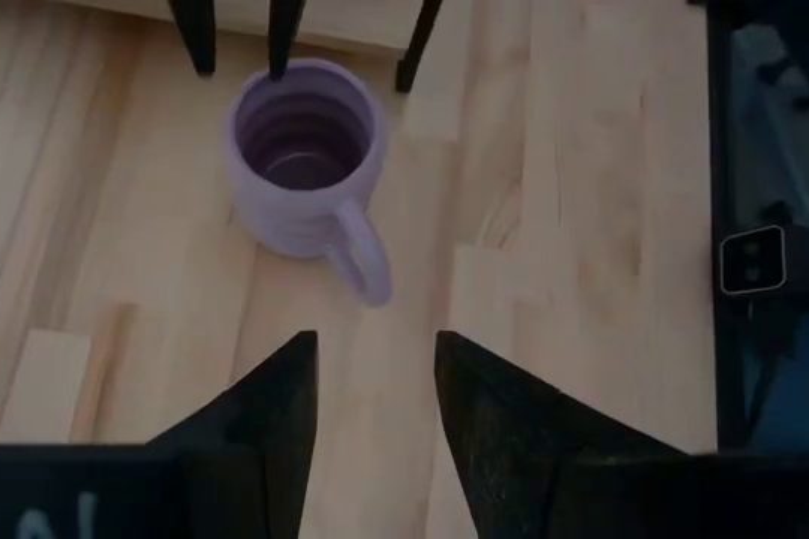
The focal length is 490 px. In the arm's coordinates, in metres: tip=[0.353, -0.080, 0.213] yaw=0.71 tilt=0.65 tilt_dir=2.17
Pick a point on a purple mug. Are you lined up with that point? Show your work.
Purple mug: at (304, 122)
Going straight down, the gripper lands at: (329, 403)
Offset right in the picture ≈ -0.021 m
Offset up in the picture ≈ 0.158 m
Picture right, in the arm's axes = (cos(yaw), sin(yaw)) = (cos(0.71), sin(0.71)) = (0.758, 0.652)
Picture up, in the arm's axes = (-sin(yaw), cos(yaw)) = (-0.652, 0.758)
Move = offset right × picture right + offset up × picture up = -0.021 × (0.758, 0.652) + 0.158 × (-0.652, 0.758) = (-0.119, 0.106) m
Target = tip + move = (0.353, -0.080) + (-0.119, 0.106) = (0.234, 0.026) m
Distance to move = √((-0.119)² + 0.106²) = 0.159 m
Lined up (within 0.02 m)? 0.159 ≥ 0.02, so no
